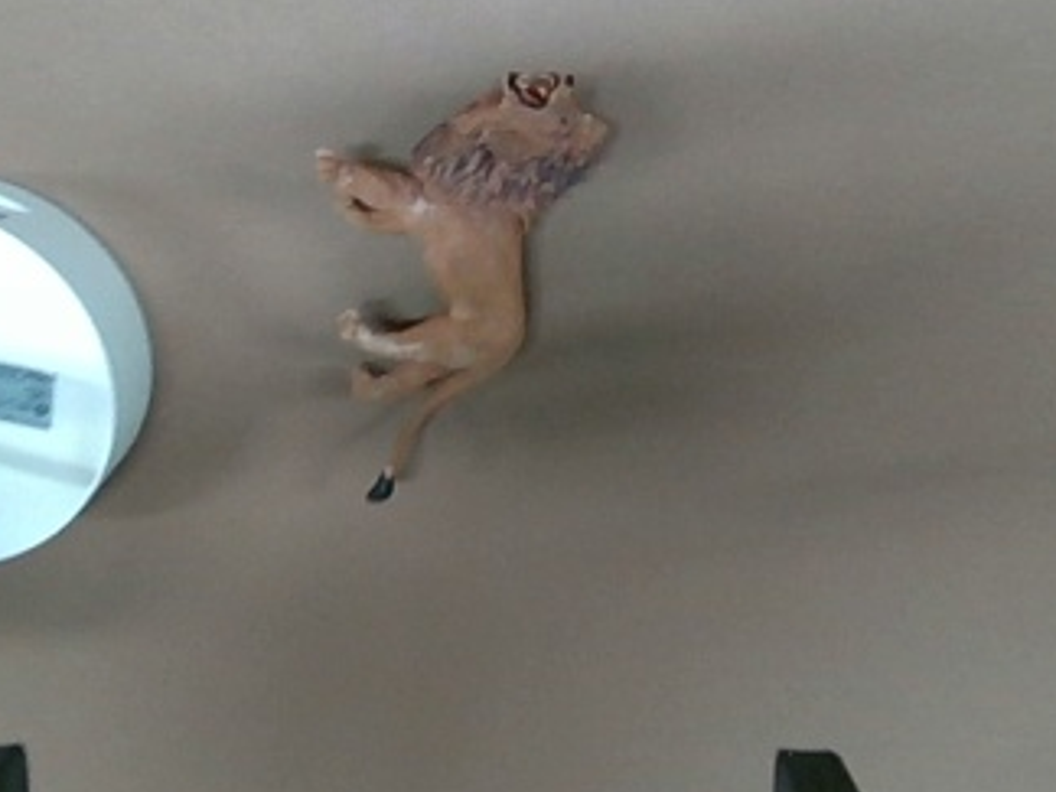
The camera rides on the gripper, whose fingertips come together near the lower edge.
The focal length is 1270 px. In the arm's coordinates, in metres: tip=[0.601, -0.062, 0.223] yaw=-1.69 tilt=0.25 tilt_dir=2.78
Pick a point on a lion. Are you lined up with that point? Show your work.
Lion: at (480, 180)
Where the gripper would land: (493, 273)
Gap right in the image ≈ -0.002 m
Gap up in the image ≈ 0.028 m
Image right, in the arm's axes = (cos(yaw), sin(yaw)) = (cos(-1.69), sin(-1.69)) = (-0.119, -0.993)
Image up, in the arm's axes = (-sin(yaw), cos(yaw)) = (0.993, -0.119)
Move = gap right × image right + gap up × image up = -0.002 × (-0.119, -0.993) + 0.028 × (0.993, -0.119) = (0.028, -0.001) m
New position = tip + move = (0.601, -0.062) + (0.028, -0.001) = (0.629, -0.063) m
Distance to move = √(0.028² + (-0.001)²) = 0.028 m
Lined up (within 0.02 m)? 0.028 ≥ 0.02, so no
